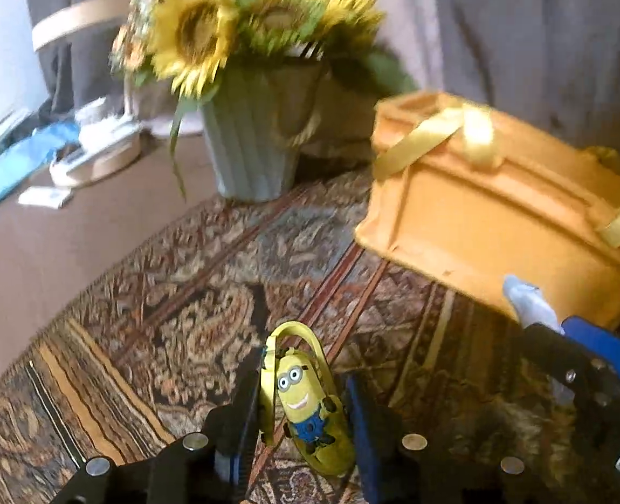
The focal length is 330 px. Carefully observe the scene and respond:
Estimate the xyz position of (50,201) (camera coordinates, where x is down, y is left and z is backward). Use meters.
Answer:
(-0.095, 0.398, -0.395)

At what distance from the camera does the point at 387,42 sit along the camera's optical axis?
35.0 cm

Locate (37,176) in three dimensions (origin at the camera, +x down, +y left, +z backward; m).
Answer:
(-0.174, 0.536, -0.483)

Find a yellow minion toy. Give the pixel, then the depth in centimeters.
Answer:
(311, 410), 9.7 centimeters

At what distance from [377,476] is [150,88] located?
70.9 cm

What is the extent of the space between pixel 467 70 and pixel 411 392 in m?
0.410

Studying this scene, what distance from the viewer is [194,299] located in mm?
267

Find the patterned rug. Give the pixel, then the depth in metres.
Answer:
[179, 308], 0.258 metres

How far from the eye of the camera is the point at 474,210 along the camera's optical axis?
251mm

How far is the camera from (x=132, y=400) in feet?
0.620

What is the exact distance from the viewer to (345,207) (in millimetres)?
389

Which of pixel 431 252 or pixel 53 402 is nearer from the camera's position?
pixel 53 402

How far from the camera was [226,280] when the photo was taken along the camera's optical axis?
0.944 ft

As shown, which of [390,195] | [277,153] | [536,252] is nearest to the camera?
[536,252]

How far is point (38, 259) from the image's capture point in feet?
0.985

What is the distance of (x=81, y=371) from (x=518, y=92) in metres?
0.519

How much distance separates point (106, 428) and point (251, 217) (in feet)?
0.852

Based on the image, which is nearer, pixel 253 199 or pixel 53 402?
pixel 53 402

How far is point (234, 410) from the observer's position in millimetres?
85
